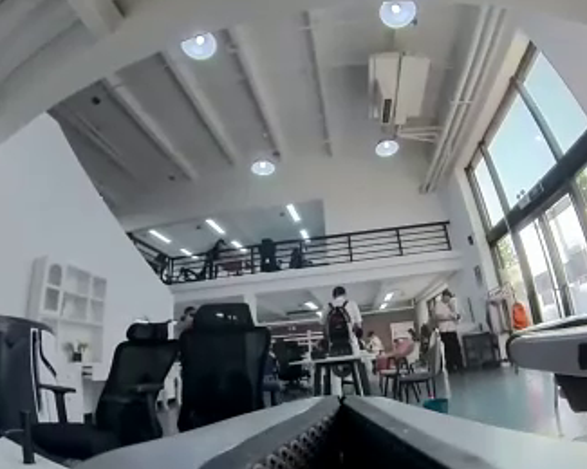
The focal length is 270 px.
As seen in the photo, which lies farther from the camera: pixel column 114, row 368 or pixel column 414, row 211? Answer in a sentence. Of pixel column 114, row 368 and pixel column 414, row 211, the more remote from the camera is pixel column 414, row 211.
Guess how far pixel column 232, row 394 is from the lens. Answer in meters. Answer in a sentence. Along the camera's viewing axis, pixel column 232, row 394 is 1.35 m out.
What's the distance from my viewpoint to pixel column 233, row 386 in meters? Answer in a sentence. From where the picture was taken, pixel column 233, row 386 is about 1.37 m away.
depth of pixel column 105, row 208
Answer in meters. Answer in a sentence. The estimated depth of pixel column 105, row 208 from the camera is 3.68 m.
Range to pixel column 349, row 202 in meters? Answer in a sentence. The z-distance from the camera to pixel column 349, row 202 is 5.52 m.
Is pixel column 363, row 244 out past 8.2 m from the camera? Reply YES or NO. NO.
